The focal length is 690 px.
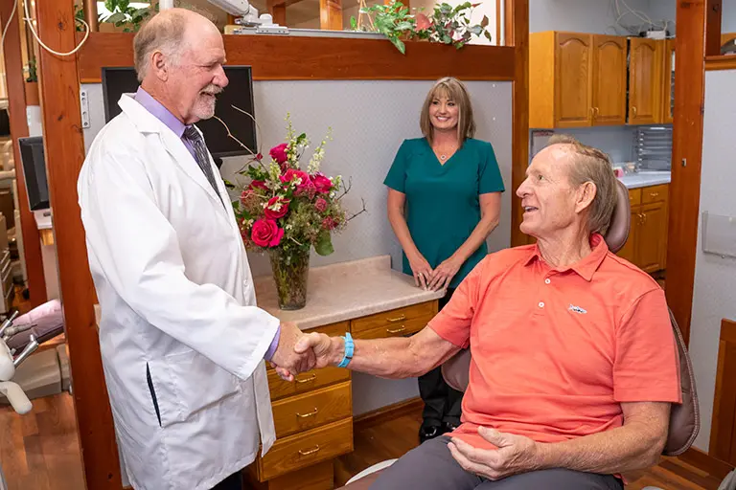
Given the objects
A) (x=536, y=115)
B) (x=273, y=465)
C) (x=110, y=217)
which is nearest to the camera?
(x=110, y=217)

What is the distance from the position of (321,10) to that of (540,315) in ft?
7.90

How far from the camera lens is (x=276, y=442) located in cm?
236

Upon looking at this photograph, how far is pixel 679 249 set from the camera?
269 cm

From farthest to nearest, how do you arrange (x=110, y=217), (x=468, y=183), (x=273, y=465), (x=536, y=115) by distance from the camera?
(x=536, y=115) > (x=468, y=183) > (x=273, y=465) > (x=110, y=217)

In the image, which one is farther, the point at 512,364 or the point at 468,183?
the point at 468,183

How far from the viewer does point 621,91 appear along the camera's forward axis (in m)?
5.59

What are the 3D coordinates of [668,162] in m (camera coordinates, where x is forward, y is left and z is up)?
(6.04, -2.61, 0.72)

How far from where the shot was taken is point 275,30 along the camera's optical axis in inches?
106

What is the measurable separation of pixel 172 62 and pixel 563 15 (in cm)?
462

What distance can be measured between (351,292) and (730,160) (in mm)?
1470

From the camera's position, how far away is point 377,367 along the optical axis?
1.77 m

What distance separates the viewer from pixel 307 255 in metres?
2.47

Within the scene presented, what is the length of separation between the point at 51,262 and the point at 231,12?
3.20 metres

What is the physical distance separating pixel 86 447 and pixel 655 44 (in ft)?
17.5

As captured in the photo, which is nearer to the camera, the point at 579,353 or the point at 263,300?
the point at 579,353

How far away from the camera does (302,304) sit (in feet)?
8.23

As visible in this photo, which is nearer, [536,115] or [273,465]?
[273,465]

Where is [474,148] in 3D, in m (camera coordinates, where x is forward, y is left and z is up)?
(2.87, -0.44, 0.40)

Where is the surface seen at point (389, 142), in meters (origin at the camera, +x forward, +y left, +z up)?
(3.09, -0.10, 0.46)

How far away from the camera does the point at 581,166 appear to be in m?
1.70

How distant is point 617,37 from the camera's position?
17.9ft

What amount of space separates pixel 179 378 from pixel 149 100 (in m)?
0.67
